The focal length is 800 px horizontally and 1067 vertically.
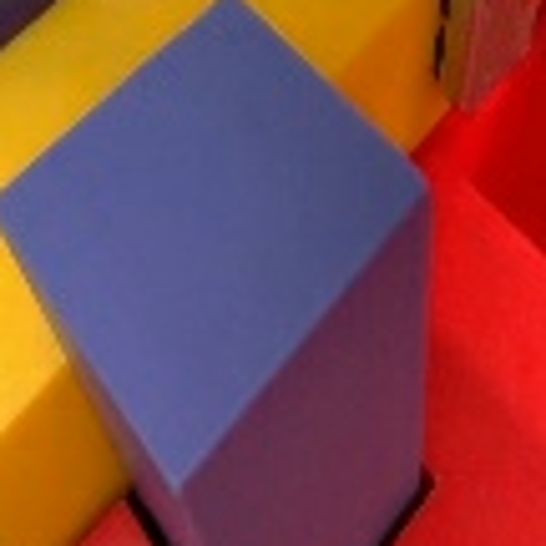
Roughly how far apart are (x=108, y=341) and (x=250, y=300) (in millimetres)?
12

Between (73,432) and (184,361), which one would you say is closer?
(184,361)

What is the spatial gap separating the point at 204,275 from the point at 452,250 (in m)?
0.074

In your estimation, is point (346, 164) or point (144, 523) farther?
point (144, 523)

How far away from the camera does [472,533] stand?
0.374 ft

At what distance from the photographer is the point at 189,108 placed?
76 millimetres

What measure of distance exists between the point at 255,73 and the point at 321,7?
39mm

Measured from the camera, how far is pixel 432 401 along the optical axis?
12.3 cm

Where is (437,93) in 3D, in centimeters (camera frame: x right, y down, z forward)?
(2.9, -2.4, 13.7)

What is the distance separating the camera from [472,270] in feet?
0.428

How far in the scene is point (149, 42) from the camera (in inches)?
4.38

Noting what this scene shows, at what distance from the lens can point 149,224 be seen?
2.80 inches

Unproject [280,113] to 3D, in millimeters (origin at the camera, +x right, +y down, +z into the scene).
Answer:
(1, -11, 74)

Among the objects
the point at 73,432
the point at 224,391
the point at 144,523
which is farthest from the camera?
the point at 144,523

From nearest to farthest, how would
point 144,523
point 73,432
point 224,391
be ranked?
1. point 224,391
2. point 73,432
3. point 144,523

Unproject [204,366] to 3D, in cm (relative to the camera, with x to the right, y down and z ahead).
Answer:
(-0.5, 0.5, 6.5)

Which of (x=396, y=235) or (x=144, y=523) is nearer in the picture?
(x=396, y=235)

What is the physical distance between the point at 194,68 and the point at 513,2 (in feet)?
0.204

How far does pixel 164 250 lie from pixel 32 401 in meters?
0.032

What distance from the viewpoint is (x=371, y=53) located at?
111mm

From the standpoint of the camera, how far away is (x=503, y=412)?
0.120m

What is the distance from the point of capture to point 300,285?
6.6cm

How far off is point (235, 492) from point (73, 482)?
1.90 inches
